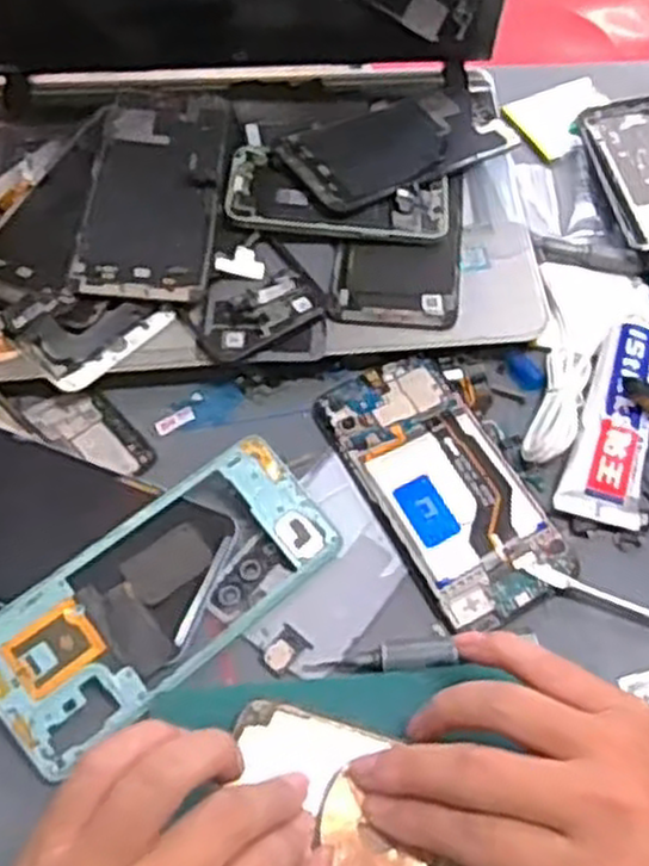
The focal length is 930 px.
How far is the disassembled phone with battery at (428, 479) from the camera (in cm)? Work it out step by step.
Edge pixels: (362, 373), (517, 618)
Actual span ~ 15.1 cm
Apparent span = sqrt((517 - 362)**2 + (618 - 373)**2) = 290 px
Distance from the camera = focal length * actual span / apparent span = 930 * 15.1 / 290 = 48.4 cm
